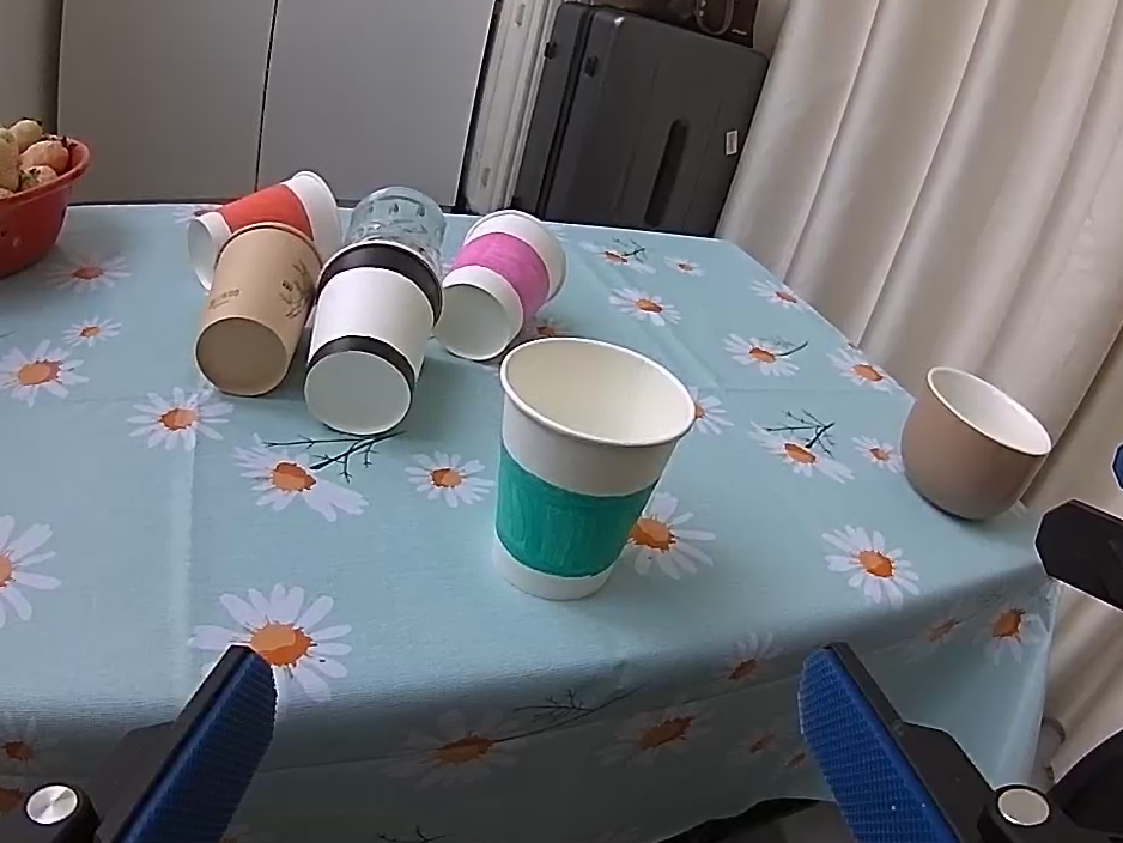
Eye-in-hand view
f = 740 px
Input: Explaining to a person looking back at the camera: is the beige cup at (973, 442) on their left or right relative to the teal-banded cup at (548, 523)?
(A) right
(B) left
Output: B
Input: To increase the gap between the teal-banded cup at (548, 523) and the beige cup at (973, 442) by moving only the teal-banded cup at (548, 523), do I sweep it right or left in the image?
(A) right
(B) left
Output: B
